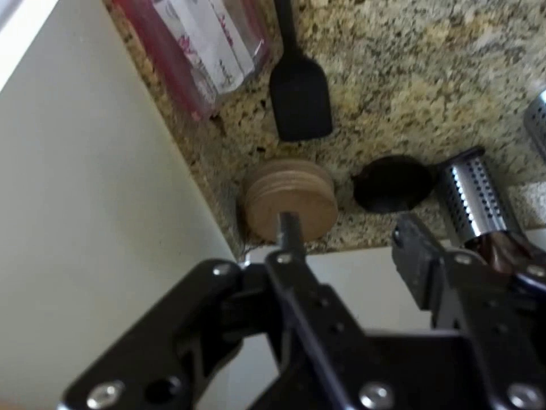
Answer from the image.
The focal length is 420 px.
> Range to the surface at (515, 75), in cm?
67.4 cm.
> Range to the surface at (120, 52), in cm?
51.3 cm.
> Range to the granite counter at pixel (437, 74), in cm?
67.1 cm.
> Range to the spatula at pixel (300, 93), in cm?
68.5 cm.
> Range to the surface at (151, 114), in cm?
57.8 cm.
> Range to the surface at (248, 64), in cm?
58.8 cm.
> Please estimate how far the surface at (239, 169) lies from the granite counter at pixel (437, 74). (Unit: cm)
39.3 cm.
